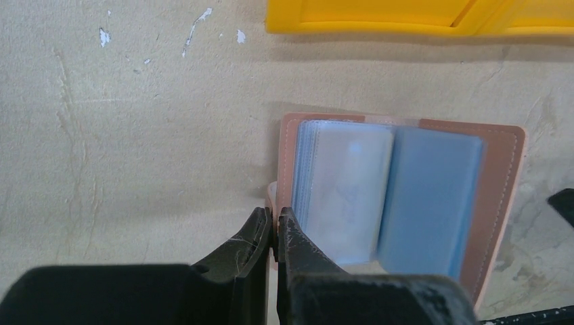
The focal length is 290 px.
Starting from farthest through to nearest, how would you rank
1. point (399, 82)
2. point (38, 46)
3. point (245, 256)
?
point (399, 82) > point (38, 46) > point (245, 256)

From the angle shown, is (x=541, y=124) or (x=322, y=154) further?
(x=541, y=124)

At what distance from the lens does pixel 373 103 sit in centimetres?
19.4

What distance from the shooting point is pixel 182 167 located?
6.92 inches

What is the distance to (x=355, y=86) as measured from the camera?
0.617ft

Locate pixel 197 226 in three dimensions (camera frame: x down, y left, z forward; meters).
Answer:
(0.039, 0.060, 0.186)

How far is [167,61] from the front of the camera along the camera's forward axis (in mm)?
160

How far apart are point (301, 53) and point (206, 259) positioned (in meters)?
0.137

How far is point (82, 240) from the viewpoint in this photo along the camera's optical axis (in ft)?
0.564

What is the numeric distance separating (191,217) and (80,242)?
65mm

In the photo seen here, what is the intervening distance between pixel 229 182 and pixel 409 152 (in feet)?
0.390

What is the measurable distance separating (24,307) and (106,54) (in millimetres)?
160

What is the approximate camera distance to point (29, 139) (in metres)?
0.154

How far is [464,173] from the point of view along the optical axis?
16.3 centimetres

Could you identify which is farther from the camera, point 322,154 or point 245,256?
point 322,154

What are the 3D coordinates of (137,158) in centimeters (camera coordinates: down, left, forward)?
(-0.4, 9.0, 16.9)

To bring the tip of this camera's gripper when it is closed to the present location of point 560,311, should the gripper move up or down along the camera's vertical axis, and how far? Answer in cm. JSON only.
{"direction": "down", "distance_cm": 12.1}

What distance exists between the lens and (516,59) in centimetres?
21.1

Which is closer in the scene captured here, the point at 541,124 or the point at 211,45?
the point at 211,45

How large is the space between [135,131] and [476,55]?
0.755 ft

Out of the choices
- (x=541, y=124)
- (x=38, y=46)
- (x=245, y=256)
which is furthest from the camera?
(x=541, y=124)

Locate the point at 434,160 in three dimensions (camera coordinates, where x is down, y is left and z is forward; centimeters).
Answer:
(-0.3, -8.8, 17.8)

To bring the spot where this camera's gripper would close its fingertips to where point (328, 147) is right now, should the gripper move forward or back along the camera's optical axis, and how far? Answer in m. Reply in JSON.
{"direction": "forward", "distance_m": 0.033}

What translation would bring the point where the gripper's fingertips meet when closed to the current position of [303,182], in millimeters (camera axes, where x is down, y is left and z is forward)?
(-14, -15, 33)

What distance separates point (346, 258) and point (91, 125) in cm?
18.0

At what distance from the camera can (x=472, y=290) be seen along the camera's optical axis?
0.519 feet

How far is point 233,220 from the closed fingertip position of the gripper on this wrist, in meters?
0.053
